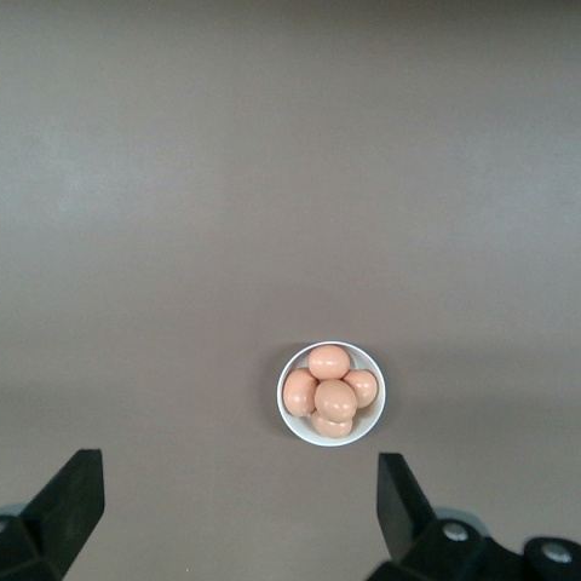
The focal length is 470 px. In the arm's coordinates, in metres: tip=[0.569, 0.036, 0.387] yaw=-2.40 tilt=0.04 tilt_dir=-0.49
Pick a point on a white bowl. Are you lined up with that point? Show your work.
White bowl: pixel (367, 416)
Where the gripper would land: (266, 316)
Error right in the image ≈ 0.113 m
Error up in the image ≈ -0.113 m
Image right, in the arm's axes = (cos(yaw), sin(yaw)) = (cos(-2.40), sin(-2.40)) = (-0.737, -0.675)
Image up, in the arm's axes = (-sin(yaw), cos(yaw)) = (0.675, -0.737)
Move = error right × image right + error up × image up = 0.113 × (-0.737, -0.675) + (-0.113) × (0.675, -0.737) = (-0.160, 0.007) m
Goal = tip + move = (0.569, 0.036) + (-0.160, 0.007) = (0.409, 0.043) m
Length of the move = √((-0.160)² + 0.007²) = 0.160 m
Lined up (within 0.02 m)? 0.160 ≥ 0.02, so no
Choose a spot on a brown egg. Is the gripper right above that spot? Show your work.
Brown egg: pixel (335, 398)
Where the gripper would land: (266, 316)
Error right in the image ≈ 0.074 m
Error up in the image ≈ -0.081 m
Image right, in the arm's axes = (cos(yaw), sin(yaw)) = (cos(-2.40), sin(-2.40)) = (-0.737, -0.675)
Image up, in the arm's axes = (-sin(yaw), cos(yaw)) = (0.675, -0.737)
Move = error right × image right + error up × image up = 0.074 × (-0.737, -0.675) + (-0.081) × (0.675, -0.737) = (-0.109, 0.010) m
Goal = tip + move = (0.569, 0.036) + (-0.109, 0.010) = (0.460, 0.046) m
Length of the move = √((-0.109)² + 0.010²) = 0.109 m
Lined up (within 0.02 m)? 0.109 ≥ 0.02, so no
